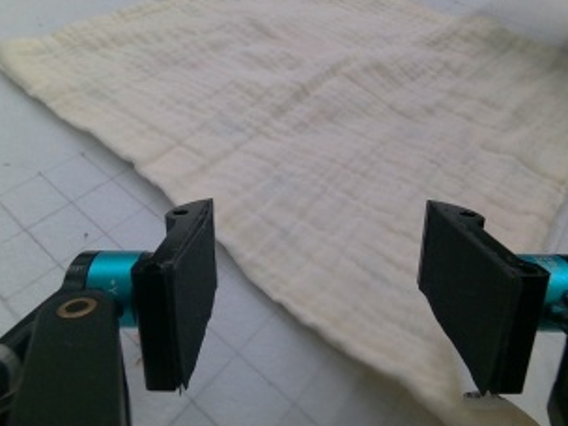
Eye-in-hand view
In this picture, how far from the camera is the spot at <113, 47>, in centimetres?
25.3 cm
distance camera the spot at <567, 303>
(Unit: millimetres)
72 mm
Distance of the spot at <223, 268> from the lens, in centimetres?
15.4 cm
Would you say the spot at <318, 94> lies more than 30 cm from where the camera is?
no
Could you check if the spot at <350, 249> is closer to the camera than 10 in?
yes
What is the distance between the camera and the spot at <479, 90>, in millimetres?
261 mm
